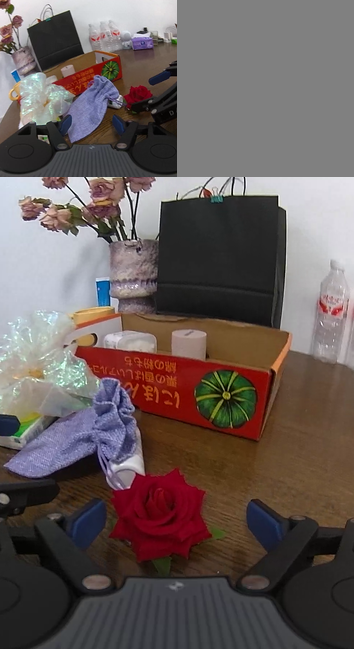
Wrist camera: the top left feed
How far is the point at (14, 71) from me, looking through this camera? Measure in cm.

Approximately 50.1 centimetres.

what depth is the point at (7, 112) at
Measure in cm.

Approximately 36.9 centimetres.

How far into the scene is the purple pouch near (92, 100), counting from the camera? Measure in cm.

Approximately 21.0 centimetres.

